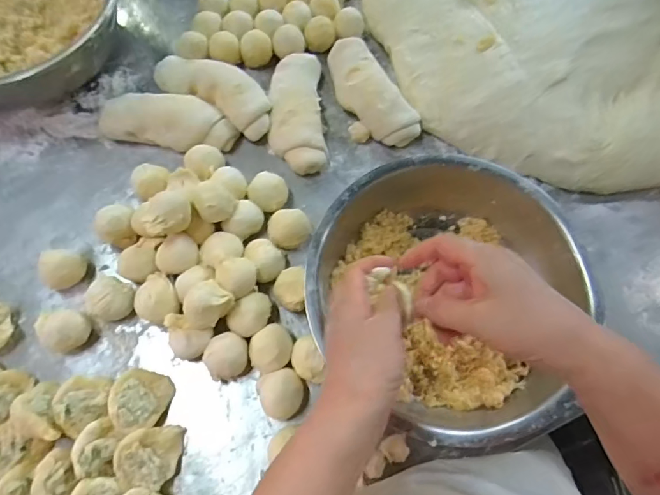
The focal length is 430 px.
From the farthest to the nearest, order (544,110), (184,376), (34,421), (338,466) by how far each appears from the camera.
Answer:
(544,110), (184,376), (34,421), (338,466)

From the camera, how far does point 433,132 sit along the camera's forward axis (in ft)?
1.824

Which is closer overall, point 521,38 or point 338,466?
point 338,466

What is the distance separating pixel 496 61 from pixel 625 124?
0.575 feet

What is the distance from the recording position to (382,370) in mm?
279

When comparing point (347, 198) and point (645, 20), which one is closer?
point (347, 198)

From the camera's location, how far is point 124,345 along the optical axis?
18.17 inches

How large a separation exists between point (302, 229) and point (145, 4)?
422mm

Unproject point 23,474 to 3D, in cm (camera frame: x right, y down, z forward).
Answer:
(-28.3, 20.9, 39.3)

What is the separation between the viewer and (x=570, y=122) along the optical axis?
52.0 cm

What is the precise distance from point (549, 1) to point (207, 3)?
457mm

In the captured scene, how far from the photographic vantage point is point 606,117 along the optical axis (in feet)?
1.722

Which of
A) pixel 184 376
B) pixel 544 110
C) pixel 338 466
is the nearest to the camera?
pixel 338 466

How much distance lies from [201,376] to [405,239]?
279 millimetres

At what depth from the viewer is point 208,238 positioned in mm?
478

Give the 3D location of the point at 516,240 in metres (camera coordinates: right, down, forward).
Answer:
(0.212, -0.008, 0.483)

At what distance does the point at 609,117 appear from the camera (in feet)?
1.722

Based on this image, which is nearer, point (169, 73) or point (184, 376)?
point (184, 376)

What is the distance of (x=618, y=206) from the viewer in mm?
549

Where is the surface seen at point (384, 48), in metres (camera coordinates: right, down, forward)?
(0.076, -0.280, 0.598)

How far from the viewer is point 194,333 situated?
1.416 feet

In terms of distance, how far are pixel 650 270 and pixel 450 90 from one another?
1.075ft

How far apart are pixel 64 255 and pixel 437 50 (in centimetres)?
50.1
